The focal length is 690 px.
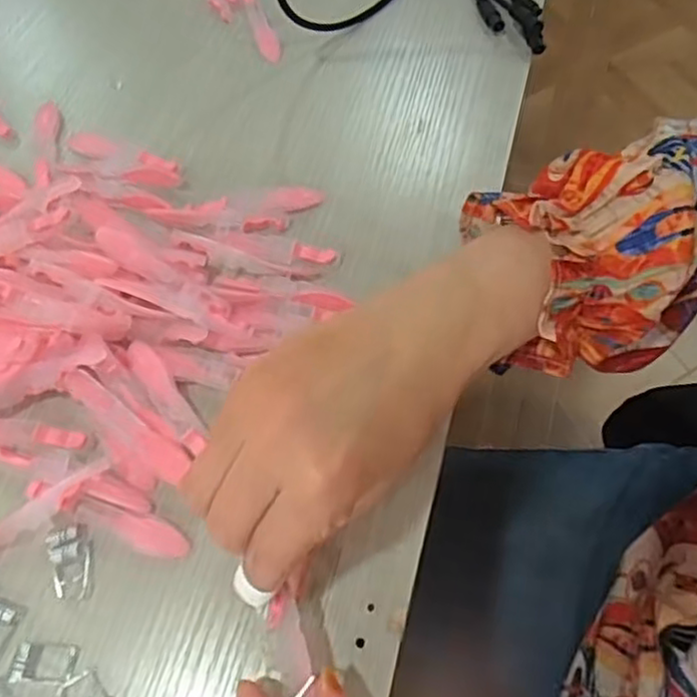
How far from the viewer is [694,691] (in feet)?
0.90

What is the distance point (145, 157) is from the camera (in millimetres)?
409

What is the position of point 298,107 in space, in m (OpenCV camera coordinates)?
(-0.032, -0.156, 0.430)

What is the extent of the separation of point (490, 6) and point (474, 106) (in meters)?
0.09

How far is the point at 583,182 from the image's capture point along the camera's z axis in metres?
0.31

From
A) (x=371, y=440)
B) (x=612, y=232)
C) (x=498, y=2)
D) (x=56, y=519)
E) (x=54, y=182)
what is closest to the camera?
(x=371, y=440)

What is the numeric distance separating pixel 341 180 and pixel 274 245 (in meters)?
0.06

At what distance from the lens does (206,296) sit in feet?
1.18

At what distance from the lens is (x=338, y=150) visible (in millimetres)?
413

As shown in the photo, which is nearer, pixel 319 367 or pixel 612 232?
pixel 319 367

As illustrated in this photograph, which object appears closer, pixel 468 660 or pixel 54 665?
pixel 54 665

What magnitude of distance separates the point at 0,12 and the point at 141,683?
1.501 ft

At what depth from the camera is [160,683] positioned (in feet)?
1.01

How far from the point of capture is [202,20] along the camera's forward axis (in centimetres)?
46.6

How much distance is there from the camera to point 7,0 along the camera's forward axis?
49.8 cm

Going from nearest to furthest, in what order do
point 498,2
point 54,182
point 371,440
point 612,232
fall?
1. point 371,440
2. point 612,232
3. point 54,182
4. point 498,2

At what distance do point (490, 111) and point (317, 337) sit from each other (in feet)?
0.72

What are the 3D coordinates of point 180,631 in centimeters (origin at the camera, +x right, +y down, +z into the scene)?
(-6.8, 11.3, 31.4)

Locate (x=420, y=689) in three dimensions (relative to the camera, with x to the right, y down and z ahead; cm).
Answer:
(4.9, 21.6, 49.1)

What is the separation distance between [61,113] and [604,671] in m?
0.46

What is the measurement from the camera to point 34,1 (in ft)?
1.63

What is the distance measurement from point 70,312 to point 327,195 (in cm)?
15.0

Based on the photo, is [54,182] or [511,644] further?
[511,644]
